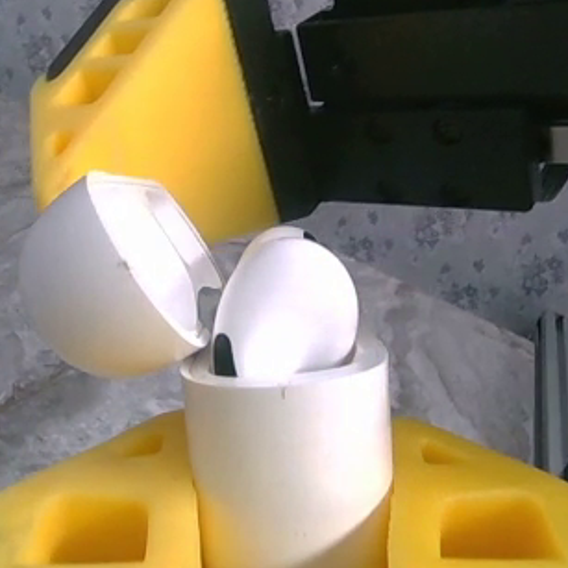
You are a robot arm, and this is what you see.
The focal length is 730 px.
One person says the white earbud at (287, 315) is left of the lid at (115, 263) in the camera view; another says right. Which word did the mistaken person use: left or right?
Left.
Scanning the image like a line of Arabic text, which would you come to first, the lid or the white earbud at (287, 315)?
The white earbud.
